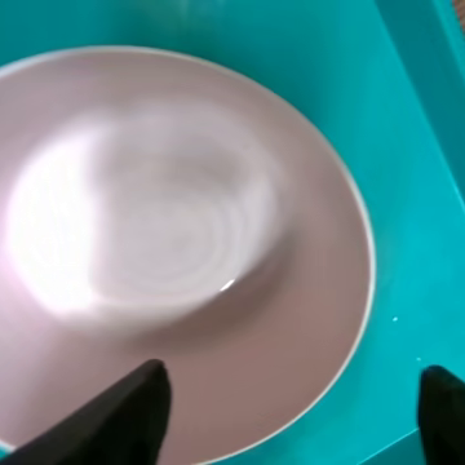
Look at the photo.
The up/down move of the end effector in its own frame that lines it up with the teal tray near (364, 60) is 6.3 centimetres up.
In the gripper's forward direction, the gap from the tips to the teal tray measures 7.9 centimetres.
